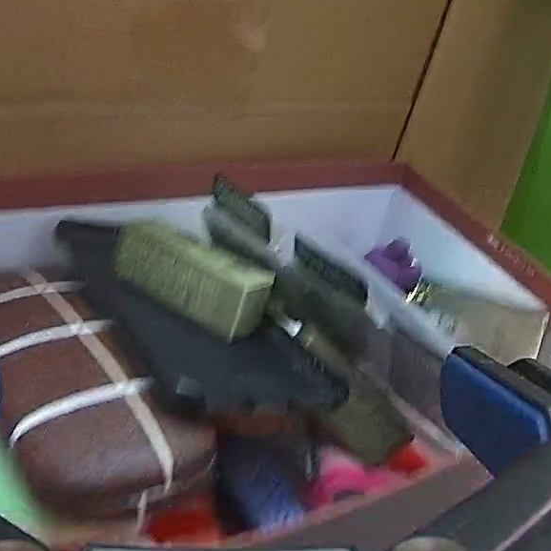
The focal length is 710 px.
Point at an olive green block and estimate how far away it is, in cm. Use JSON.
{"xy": [199, 278], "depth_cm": 24.2}
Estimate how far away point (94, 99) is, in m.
0.290
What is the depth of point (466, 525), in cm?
6.4
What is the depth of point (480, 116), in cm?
43.6
